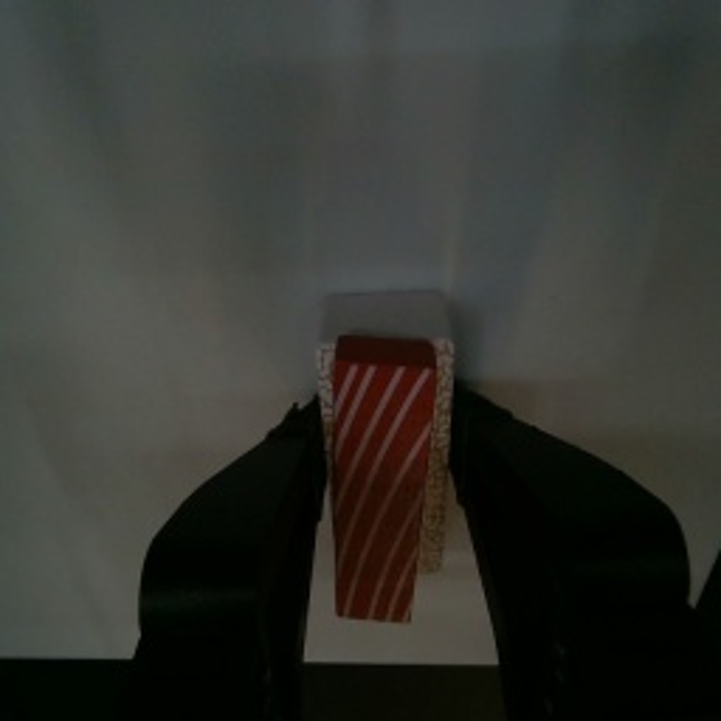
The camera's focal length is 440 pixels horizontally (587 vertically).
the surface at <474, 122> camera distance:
11.8 centimeters
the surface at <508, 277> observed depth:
13.5 centimeters
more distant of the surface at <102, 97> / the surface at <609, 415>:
the surface at <609, 415>
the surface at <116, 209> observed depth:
13.4 centimeters
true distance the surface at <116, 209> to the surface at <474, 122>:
10.7 centimeters
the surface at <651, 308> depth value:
13.6 centimeters
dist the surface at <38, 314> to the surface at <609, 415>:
19.9 centimeters
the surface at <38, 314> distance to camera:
15.1 centimeters
